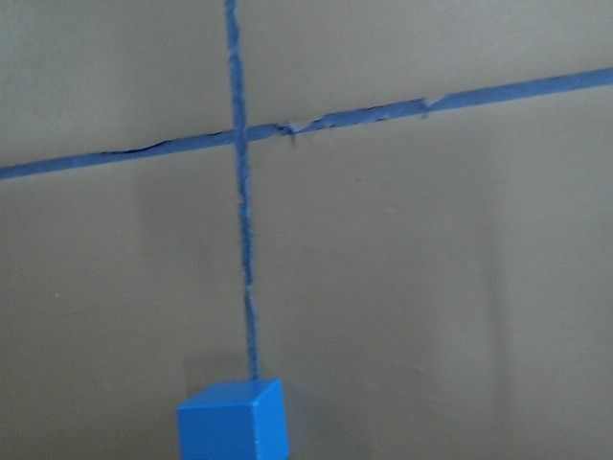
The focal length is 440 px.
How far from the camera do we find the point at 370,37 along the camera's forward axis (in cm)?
29.5

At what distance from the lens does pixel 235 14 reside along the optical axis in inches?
12.46

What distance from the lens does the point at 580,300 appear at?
10.21 inches

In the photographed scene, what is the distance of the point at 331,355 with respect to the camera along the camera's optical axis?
0.289m

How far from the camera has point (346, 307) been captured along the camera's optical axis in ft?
0.947

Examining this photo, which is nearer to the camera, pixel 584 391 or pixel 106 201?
pixel 584 391

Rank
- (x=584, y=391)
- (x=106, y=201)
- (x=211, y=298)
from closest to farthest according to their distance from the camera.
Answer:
1. (x=584, y=391)
2. (x=211, y=298)
3. (x=106, y=201)

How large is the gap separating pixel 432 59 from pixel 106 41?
0.242 metres

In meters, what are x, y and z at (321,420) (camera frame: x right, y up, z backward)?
(0.009, -0.125, -0.288)

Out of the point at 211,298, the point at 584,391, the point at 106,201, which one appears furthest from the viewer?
the point at 106,201

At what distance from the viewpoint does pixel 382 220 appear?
0.940 feet

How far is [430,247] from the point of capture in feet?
0.916

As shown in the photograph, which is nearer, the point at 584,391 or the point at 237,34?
the point at 584,391

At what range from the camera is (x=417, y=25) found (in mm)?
288

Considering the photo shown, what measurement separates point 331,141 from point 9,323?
286mm

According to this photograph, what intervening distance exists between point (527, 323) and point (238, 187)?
0.668 ft

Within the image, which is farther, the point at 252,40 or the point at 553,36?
the point at 252,40

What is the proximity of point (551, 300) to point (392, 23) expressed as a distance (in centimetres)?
20.1

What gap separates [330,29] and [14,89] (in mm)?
258

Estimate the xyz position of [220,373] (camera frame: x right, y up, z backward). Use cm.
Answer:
(-6.0, -10.0, -30.5)

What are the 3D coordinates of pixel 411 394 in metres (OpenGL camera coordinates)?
(0.065, -0.104, -0.277)

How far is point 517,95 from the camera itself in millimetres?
273

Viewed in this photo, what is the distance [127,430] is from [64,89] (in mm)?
262
